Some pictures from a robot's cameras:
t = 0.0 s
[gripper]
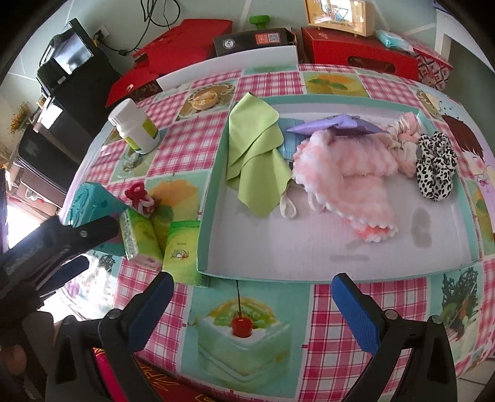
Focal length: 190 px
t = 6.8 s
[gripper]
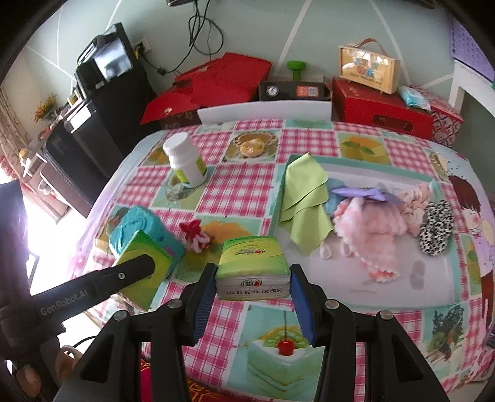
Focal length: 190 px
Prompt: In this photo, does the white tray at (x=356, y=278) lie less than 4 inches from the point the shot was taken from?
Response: Nope

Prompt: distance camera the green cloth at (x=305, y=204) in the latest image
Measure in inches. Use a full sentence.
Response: Seen from the camera, the green cloth at (x=305, y=204) in the latest image lies at a depth of 9.9 inches.

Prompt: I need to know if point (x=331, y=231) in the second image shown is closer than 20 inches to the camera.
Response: Yep

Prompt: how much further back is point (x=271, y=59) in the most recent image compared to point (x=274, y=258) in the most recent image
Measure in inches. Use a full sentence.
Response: Along the viewing axis, point (x=271, y=59) in the most recent image lies beyond point (x=274, y=258) in the most recent image by 17.4 inches.

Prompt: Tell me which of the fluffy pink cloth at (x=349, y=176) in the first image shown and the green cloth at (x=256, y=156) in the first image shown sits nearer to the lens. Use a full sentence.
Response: Depth-wise, of the fluffy pink cloth at (x=349, y=176) in the first image shown and the green cloth at (x=256, y=156) in the first image shown, the nearer is the fluffy pink cloth.

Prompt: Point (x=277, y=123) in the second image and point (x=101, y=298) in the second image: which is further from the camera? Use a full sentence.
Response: In terms of distance to the camera, between point (x=277, y=123) in the second image and point (x=101, y=298) in the second image the larger belongs to point (x=277, y=123) in the second image.

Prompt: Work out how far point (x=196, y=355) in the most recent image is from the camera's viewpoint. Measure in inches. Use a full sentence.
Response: Point (x=196, y=355) in the most recent image appears at a camera distance of 7.2 inches.

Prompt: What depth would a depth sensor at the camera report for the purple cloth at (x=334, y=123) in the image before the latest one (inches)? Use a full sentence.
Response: The distance from the camera to the purple cloth at (x=334, y=123) in the image before the latest one is 5.6 inches.

